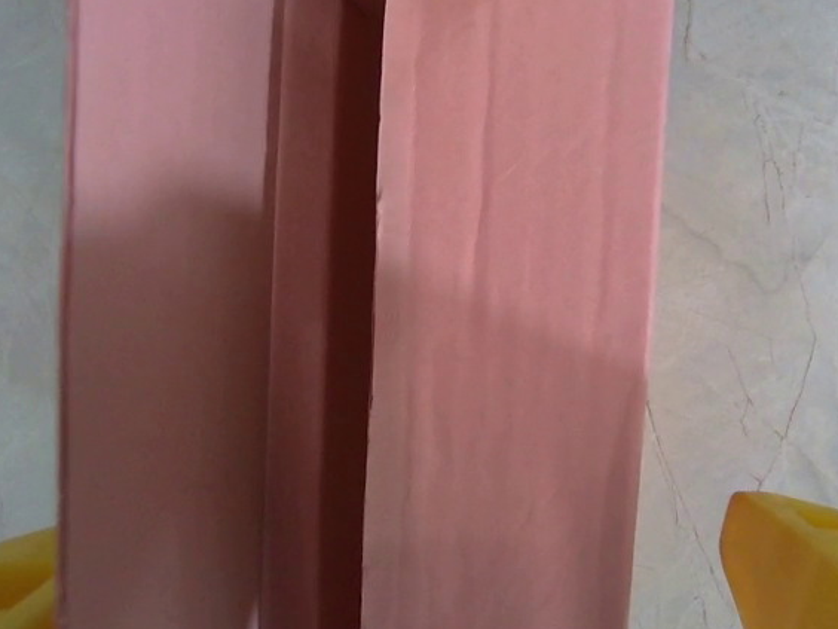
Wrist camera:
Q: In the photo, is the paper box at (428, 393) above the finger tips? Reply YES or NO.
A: YES
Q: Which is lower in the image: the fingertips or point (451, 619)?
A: point (451, 619)
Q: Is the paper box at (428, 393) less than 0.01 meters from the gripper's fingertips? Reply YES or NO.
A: NO
